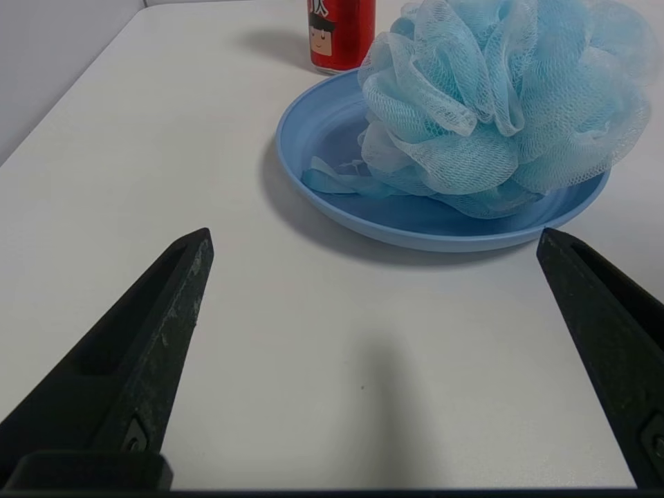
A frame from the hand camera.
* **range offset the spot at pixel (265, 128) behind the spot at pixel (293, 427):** 163 mm
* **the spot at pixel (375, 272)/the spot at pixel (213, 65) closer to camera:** the spot at pixel (375, 272)
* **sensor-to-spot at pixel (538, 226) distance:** 215 mm
